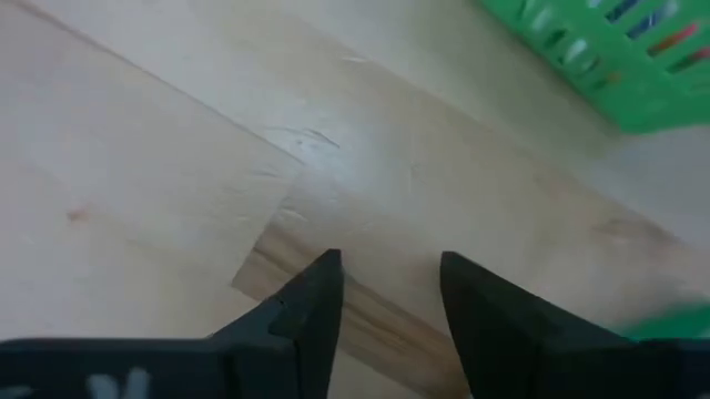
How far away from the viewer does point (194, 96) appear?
0.10 m

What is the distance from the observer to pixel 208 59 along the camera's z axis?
0.11 m

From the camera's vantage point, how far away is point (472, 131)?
11.0 centimetres

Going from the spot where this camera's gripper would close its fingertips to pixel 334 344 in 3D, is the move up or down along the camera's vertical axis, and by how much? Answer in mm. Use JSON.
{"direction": "down", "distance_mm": 18}

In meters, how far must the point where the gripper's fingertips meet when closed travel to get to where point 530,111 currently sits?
0.07

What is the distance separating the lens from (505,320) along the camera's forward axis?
0.221 feet

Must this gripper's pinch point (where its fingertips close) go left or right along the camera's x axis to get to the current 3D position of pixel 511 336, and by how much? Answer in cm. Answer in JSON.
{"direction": "right", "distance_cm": 1.8}

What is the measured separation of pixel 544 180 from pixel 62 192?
135 mm

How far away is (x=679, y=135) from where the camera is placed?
117mm

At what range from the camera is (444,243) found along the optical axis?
0.10 m

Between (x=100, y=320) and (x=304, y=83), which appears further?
(x=304, y=83)

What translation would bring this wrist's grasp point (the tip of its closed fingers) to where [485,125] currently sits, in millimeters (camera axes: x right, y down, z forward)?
(30, -42, 2)

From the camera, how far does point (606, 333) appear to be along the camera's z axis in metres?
0.06

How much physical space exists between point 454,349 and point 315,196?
57 mm

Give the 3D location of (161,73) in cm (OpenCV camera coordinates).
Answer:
(-5.7, -3.7, 10.4)

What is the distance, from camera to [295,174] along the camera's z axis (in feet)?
0.34

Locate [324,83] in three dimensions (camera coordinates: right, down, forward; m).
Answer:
(-0.009, -0.036, 0.108)

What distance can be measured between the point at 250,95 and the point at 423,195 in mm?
59

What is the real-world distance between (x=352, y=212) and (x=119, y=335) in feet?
0.22

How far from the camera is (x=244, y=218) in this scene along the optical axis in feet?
0.32

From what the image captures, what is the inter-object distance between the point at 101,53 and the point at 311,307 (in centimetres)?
9.7

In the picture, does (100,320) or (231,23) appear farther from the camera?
(231,23)

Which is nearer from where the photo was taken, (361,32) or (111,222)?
(111,222)

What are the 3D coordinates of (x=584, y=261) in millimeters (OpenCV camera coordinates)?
(68, 18, 107)

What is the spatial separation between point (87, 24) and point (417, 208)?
0.11m
